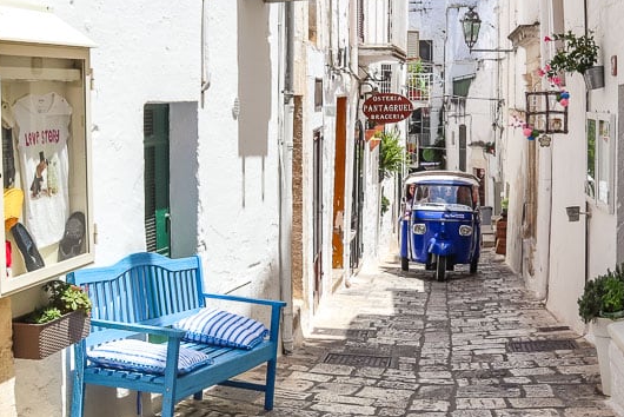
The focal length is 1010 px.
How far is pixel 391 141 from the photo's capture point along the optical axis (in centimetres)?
2826

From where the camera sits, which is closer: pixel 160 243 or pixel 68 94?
pixel 68 94

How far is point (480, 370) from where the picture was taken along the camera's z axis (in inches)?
372

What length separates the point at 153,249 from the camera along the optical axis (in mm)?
7613

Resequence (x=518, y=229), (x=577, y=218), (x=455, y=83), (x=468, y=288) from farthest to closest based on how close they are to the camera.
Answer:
(x=455, y=83), (x=518, y=229), (x=468, y=288), (x=577, y=218)

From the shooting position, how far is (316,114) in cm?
1295

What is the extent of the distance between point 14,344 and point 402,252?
15688 mm

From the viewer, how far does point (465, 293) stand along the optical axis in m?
17.1

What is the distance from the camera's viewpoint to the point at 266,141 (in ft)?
32.0

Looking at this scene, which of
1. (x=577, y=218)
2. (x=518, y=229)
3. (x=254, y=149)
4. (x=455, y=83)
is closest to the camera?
(x=254, y=149)

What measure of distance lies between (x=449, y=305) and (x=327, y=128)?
10.8 ft

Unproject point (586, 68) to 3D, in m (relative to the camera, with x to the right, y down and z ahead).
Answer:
(2.78, -1.41, 10.04)

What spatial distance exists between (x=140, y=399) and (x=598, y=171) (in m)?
5.45

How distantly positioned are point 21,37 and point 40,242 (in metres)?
1.09

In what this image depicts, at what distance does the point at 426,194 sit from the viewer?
2016 centimetres

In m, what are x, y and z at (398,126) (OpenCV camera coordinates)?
(3.19, -3.00, 36.98)

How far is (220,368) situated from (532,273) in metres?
11.9

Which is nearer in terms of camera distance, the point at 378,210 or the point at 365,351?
the point at 365,351

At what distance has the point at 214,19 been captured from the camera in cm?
820

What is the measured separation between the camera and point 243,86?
902 cm

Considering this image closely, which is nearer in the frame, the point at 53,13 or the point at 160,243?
the point at 53,13

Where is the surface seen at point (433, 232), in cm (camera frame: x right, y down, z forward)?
(229, 45, 1893)

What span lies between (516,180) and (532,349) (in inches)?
455
